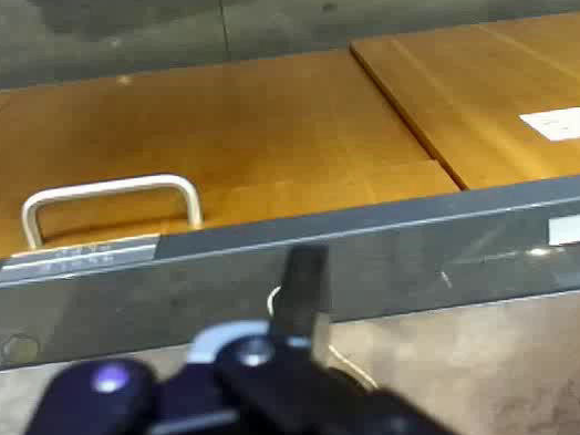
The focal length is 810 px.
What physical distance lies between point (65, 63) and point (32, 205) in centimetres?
76.8

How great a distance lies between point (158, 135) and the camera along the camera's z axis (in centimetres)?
79.1

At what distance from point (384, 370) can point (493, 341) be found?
6.0 centimetres

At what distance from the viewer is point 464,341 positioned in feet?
1.41

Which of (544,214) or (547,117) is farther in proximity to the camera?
(547,117)

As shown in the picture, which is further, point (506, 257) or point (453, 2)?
point (453, 2)

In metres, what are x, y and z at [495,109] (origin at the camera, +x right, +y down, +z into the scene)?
(0.176, -0.093, 0.676)

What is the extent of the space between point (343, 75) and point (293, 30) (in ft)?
0.90

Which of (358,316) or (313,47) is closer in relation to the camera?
(358,316)

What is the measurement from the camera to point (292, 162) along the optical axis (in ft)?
2.08

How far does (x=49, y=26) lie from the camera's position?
1.20m

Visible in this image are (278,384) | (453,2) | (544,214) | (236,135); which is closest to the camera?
(278,384)

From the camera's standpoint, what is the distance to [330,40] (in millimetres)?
1219

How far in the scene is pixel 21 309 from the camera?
0.42m

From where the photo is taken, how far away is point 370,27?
121.4 cm

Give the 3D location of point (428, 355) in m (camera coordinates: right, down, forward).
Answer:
(0.075, 0.074, 0.431)

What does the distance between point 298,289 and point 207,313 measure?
0.28m

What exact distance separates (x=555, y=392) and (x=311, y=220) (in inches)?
6.58

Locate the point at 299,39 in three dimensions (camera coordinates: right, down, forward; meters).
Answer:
(0.016, -0.268, 1.218)

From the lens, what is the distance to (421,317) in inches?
16.67

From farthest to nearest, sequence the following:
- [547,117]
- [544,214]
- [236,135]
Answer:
[236,135], [547,117], [544,214]

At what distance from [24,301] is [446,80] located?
52.9cm

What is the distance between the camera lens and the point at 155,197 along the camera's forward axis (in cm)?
55.3
